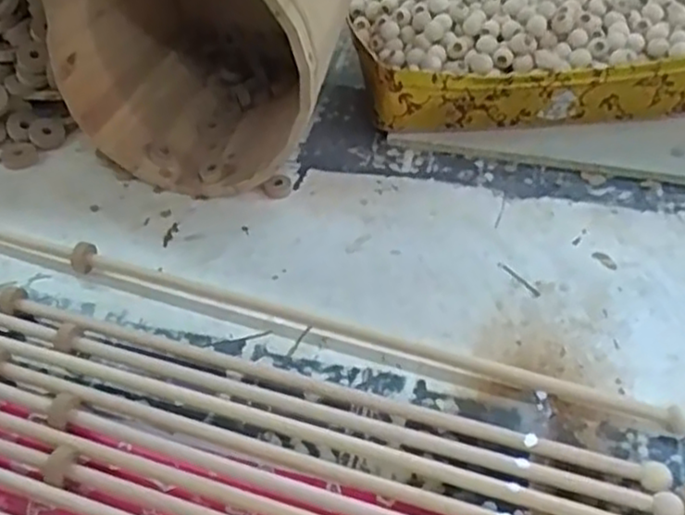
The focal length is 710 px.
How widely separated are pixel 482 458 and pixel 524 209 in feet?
0.831

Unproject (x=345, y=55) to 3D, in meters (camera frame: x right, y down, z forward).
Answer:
(0.002, -0.233, 0.827)

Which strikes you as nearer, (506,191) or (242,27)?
(506,191)

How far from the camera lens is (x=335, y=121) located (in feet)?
2.381

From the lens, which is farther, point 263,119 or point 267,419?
point 263,119

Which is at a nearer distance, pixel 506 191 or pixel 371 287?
pixel 371 287

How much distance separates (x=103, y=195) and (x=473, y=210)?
335 mm

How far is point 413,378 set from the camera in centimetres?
51.3

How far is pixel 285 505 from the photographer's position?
0.435 m

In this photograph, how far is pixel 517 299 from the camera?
1.860ft

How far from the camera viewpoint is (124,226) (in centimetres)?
61.5

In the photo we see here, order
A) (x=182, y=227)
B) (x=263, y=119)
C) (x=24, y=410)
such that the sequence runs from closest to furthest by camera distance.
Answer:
(x=24, y=410)
(x=182, y=227)
(x=263, y=119)

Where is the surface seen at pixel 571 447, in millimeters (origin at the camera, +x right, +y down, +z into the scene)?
(140, 118, 466)

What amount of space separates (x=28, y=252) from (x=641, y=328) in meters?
0.491

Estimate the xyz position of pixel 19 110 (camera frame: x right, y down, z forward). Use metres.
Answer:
(-0.331, -0.151, 0.698)

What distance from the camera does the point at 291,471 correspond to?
452mm

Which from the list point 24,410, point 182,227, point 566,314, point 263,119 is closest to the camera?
point 24,410

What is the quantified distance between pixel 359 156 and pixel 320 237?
4.50 inches

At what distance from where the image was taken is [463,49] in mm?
678

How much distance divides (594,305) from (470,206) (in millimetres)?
136

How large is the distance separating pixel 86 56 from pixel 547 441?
1.604 feet

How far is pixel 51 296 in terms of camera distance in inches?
21.92

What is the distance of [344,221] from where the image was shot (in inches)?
24.66
